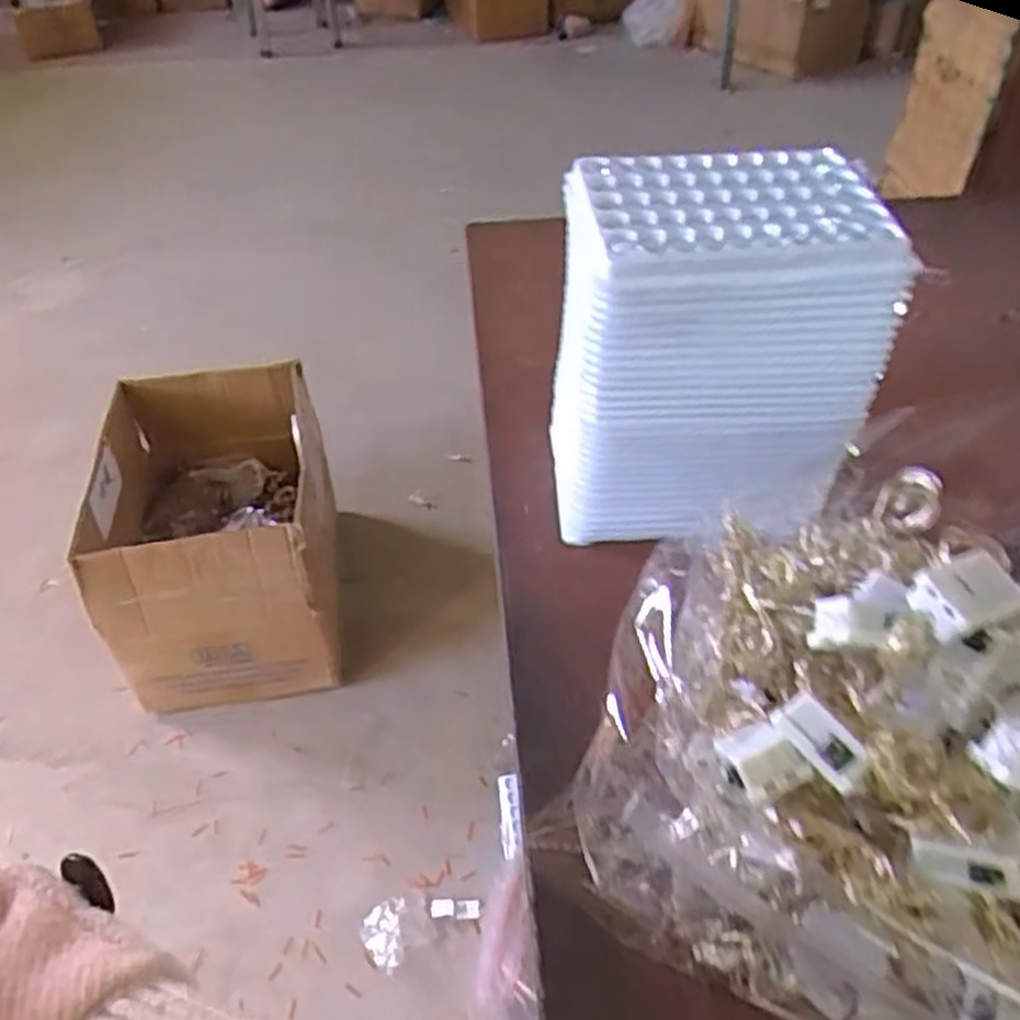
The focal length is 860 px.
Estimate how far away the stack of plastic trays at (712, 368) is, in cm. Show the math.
Edge pixels: (684, 153), (684, 535)
Real size ≈ 18.1 cm
Apparent size = 535 - 153 = 382 px
Distance = focal length * real size / apparent size = 860 * 18.1 / 382 = 40.7 cm
